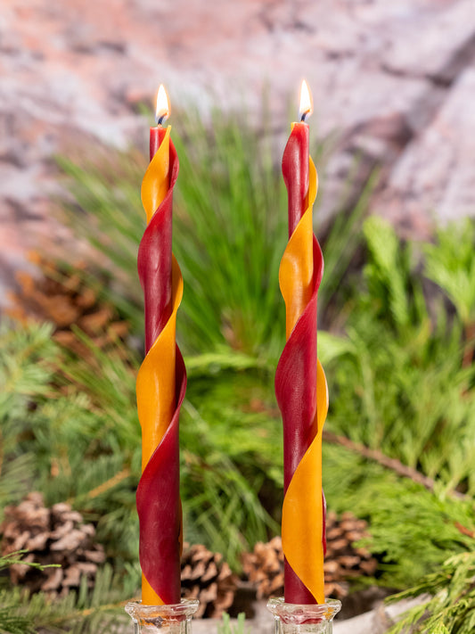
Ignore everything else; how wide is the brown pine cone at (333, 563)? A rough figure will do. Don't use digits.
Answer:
Two inches.
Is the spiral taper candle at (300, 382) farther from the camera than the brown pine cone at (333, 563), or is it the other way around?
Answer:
The brown pine cone.
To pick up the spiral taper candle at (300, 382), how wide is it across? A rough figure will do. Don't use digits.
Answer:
One inch.
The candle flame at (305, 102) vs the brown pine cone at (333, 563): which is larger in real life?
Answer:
The brown pine cone.
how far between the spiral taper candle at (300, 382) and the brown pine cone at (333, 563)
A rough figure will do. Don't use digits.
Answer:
Ten inches.
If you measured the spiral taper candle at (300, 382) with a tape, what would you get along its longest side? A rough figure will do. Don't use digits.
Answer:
Nine inches.
